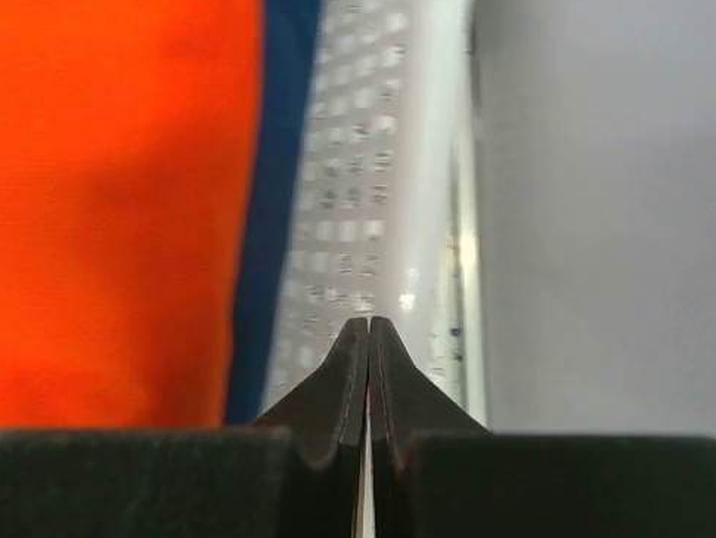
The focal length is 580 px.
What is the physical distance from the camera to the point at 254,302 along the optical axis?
0.195 metres

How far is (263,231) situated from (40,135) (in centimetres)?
7.6

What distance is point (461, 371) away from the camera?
0.298m

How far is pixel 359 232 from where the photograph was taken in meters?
0.174

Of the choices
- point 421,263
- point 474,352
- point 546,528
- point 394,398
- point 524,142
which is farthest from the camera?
point 474,352

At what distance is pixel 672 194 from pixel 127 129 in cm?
18.4

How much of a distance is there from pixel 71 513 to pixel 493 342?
0.282m

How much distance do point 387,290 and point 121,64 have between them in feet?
0.286

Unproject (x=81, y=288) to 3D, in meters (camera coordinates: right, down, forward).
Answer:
(-0.065, 0.005, 0.137)

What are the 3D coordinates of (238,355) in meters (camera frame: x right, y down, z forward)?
(-0.039, 0.028, 0.193)

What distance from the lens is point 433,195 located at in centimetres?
15.8

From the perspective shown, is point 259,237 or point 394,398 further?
point 259,237

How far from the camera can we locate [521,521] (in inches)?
1.24

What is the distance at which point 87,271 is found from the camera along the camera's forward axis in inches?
5.39

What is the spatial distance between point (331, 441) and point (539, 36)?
0.244 metres

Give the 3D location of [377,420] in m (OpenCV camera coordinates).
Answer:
(0.003, 0.022, 0.084)

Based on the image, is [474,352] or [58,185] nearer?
[58,185]

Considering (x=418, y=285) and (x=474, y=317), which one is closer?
(x=418, y=285)

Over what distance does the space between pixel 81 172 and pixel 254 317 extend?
3.07 inches

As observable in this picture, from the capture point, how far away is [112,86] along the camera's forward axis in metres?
0.135

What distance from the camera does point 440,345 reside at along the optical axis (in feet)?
0.963

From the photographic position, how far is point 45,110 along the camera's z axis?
0.434 ft

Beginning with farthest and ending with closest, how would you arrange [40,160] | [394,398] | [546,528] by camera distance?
[40,160] → [394,398] → [546,528]
